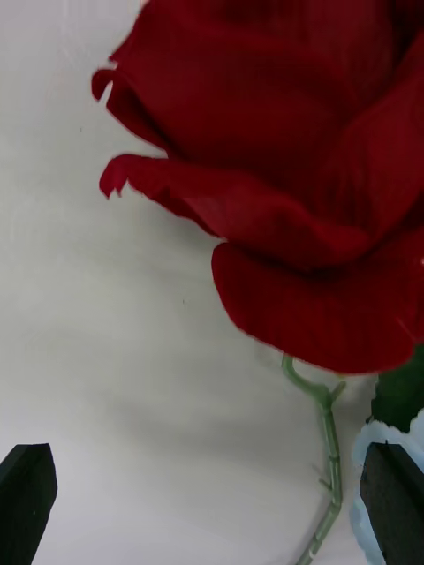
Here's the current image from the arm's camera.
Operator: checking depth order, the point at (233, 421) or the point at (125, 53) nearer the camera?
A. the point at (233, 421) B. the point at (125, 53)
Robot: B
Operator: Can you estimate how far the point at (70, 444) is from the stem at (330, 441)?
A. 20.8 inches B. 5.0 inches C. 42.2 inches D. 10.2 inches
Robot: B
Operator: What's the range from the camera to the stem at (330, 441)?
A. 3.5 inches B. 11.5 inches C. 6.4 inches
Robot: C
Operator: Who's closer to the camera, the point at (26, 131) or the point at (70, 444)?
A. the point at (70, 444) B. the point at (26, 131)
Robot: B
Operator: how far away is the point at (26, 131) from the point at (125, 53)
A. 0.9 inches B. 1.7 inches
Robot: B
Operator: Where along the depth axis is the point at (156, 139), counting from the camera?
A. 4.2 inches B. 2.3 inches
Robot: A
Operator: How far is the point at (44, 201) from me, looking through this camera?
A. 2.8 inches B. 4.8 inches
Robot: B
